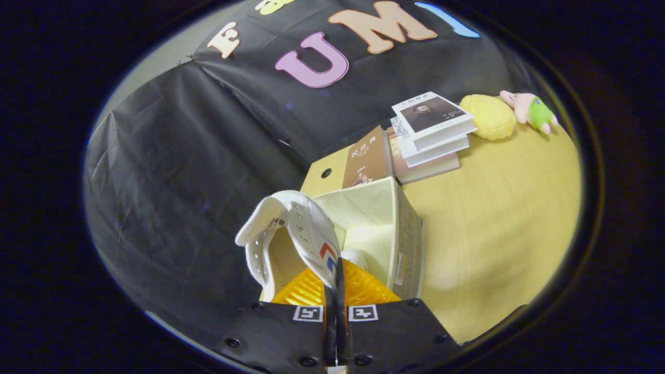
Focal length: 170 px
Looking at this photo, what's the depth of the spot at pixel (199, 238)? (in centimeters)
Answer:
About 54.5 cm from the camera.
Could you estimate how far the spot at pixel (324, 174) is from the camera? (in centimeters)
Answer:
The depth is 75.0 cm.
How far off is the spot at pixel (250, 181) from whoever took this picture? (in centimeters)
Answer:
82.5 cm, roughly.
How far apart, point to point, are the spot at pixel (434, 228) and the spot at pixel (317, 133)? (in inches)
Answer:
Estimated: 33.5 in.
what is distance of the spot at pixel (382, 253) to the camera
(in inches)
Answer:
12.4 in or so.
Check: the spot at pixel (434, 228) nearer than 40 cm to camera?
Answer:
Yes
